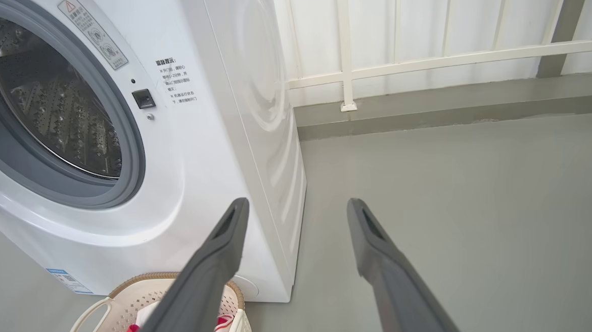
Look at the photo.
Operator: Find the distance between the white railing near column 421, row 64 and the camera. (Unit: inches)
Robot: 44 inches
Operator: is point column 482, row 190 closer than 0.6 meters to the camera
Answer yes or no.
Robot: no
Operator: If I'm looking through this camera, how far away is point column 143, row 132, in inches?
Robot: 13 inches
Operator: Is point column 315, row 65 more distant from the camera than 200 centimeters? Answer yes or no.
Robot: no
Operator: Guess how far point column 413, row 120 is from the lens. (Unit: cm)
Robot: 109 centimeters
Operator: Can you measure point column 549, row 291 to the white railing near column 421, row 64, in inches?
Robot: 37 inches
